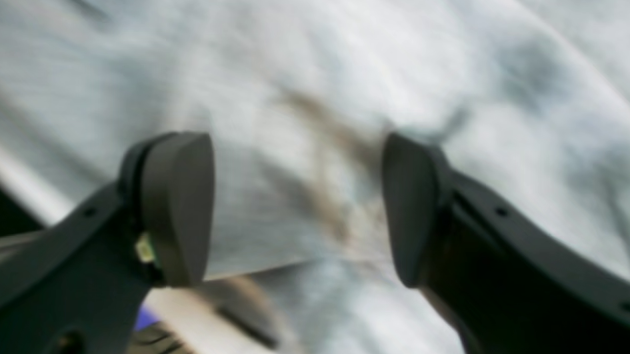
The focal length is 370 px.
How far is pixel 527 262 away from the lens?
0.063 metres

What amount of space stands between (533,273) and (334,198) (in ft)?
0.315

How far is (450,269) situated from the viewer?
0.272ft

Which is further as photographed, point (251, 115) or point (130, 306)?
point (251, 115)

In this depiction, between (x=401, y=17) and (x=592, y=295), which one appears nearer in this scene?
(x=592, y=295)

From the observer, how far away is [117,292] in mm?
76

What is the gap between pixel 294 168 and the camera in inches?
6.04

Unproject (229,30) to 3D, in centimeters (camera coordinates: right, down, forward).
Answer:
(-3.8, -6.4, 15.7)

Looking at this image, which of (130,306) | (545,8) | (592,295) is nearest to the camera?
(592,295)

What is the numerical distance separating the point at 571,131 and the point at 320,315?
0.394ft

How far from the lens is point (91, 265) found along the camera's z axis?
69mm

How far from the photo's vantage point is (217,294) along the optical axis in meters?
0.183

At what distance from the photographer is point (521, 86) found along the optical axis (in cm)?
13.8

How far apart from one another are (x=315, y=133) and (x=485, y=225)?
0.089m

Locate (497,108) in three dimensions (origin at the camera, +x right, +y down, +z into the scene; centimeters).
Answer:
(6.4, -2.4, 13.2)

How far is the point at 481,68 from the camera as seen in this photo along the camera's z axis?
0.462 feet

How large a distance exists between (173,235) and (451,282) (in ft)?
0.208

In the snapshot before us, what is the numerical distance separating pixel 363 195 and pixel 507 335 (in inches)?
3.46

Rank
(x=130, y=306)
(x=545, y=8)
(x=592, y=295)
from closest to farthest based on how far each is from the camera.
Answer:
1. (x=592, y=295)
2. (x=130, y=306)
3. (x=545, y=8)

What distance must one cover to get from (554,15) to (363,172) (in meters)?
0.088

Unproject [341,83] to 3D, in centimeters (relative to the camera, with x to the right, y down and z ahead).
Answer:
(1.0, -3.7, 14.6)

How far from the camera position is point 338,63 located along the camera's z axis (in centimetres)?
14.6

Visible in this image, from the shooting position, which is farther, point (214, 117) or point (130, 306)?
point (214, 117)
